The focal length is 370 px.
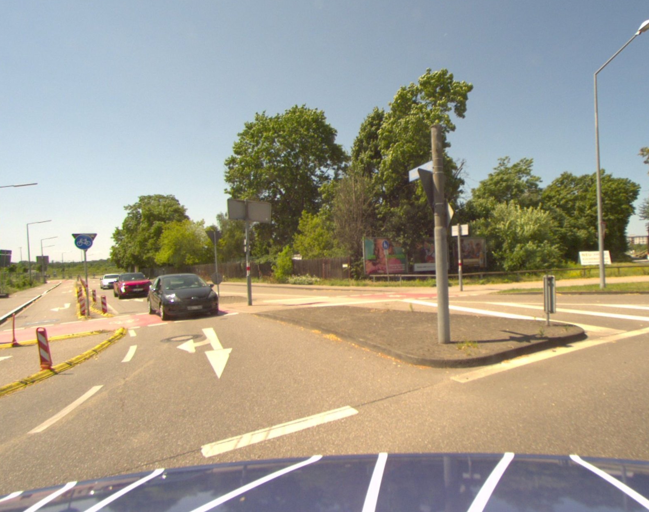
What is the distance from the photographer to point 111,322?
14.3m

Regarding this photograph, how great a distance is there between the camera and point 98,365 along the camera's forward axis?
25.5 feet

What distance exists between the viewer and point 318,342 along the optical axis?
8124 mm

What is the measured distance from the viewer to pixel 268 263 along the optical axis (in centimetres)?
3563

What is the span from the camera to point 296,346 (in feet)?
26.1

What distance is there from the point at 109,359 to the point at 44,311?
16083 mm

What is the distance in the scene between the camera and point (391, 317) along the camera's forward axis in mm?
9986

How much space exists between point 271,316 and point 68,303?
19.1 meters

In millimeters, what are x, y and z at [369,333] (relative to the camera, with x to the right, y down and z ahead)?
(983, 1667, 7955)

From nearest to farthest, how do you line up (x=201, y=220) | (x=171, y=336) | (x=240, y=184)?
(x=171, y=336) → (x=240, y=184) → (x=201, y=220)

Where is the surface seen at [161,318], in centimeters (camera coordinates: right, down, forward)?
(-569, 224, 1429)

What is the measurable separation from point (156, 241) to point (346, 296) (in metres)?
48.4

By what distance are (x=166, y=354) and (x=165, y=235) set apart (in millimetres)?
53899

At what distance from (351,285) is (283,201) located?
2237 cm

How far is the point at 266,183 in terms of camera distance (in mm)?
46088

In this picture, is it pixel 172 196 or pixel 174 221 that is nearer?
pixel 174 221

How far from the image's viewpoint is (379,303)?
15.2 meters

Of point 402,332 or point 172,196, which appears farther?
point 172,196

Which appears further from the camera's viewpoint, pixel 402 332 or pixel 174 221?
pixel 174 221

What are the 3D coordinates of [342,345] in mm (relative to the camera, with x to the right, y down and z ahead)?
(377, 1795, 7446)

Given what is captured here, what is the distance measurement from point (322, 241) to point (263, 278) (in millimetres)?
8106

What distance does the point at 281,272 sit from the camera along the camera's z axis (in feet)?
107

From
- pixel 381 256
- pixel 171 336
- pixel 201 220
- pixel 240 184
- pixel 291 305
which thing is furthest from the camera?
pixel 201 220
